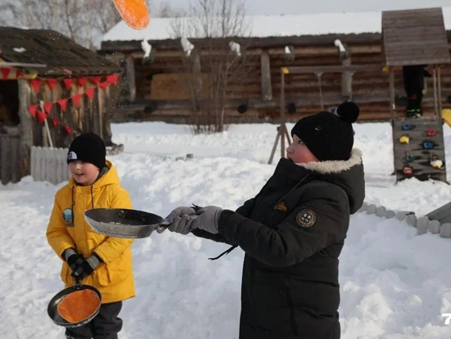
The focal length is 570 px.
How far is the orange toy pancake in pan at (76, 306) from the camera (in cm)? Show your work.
Edges: (57, 306), (100, 306)
True span ≈ 22.6 cm
Span in the image = 100 − 57 = 43 px
Depth = focal length × true span / span in the image = 570 × 22.6 / 43 = 299.6 cm
